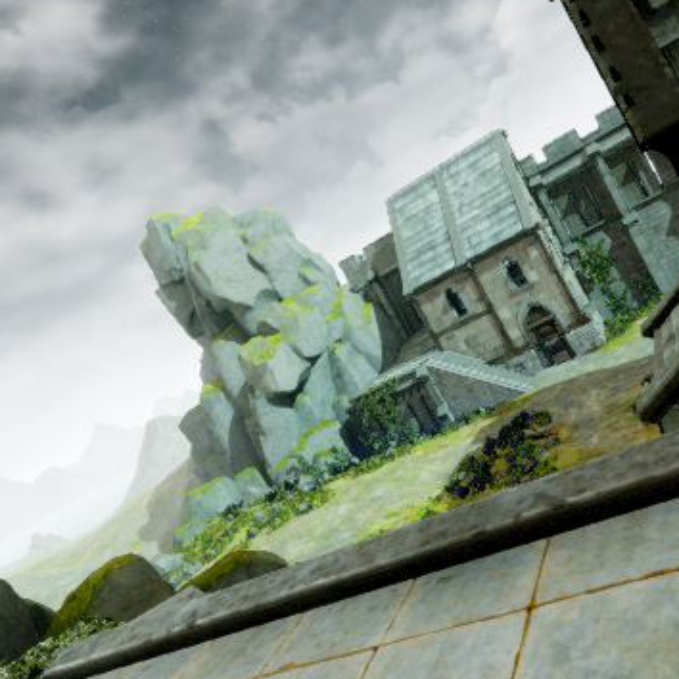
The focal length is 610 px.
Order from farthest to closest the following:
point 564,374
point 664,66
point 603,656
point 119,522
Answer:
point 119,522
point 564,374
point 664,66
point 603,656

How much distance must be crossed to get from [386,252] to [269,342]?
9.81m

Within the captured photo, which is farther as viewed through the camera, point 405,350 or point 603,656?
point 405,350

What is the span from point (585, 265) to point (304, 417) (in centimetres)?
1949

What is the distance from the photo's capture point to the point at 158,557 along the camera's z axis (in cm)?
3264

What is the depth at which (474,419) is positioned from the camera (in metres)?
32.0

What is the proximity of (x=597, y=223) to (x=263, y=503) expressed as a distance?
80.8ft

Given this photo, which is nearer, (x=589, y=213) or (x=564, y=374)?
(x=564, y=374)

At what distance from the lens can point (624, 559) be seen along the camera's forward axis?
3951 mm

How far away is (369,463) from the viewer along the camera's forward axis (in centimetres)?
3199

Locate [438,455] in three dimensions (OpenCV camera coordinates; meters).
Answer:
(4.95, 5.54, 29.89)

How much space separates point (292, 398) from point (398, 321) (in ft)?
28.9

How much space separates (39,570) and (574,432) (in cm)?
7092

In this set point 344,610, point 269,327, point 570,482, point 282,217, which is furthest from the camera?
point 282,217

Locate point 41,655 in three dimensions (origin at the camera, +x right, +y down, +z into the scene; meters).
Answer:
(-3.71, 3.97, 8.73)

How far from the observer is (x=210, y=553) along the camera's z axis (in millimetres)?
30491

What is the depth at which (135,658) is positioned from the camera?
743 cm

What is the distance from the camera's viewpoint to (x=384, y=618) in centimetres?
513

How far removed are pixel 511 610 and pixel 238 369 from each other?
131ft

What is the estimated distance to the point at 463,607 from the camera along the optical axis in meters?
4.59

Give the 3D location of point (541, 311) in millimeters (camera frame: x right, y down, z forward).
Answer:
(11285, -1586, 32740)

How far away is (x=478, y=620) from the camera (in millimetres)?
4316

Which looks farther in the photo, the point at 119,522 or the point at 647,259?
the point at 119,522
